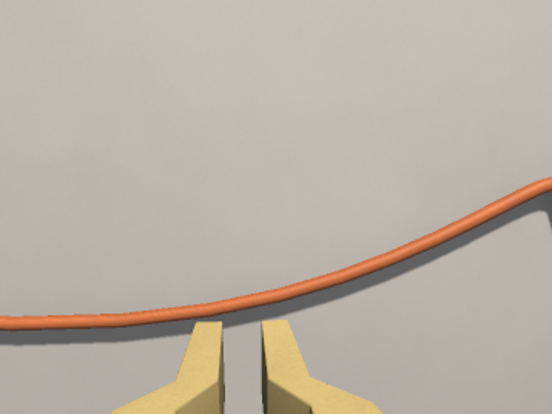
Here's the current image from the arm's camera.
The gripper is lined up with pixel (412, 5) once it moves 2.0 in right and 3.7 in up.
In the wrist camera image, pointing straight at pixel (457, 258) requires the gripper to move up.
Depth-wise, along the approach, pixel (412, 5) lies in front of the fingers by 1.3 in.
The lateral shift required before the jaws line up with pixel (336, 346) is 1.4 in right.
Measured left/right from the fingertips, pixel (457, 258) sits 2.9 in right.
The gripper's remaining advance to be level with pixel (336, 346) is 1.2 in.
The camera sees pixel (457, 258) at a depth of 5.4 in.
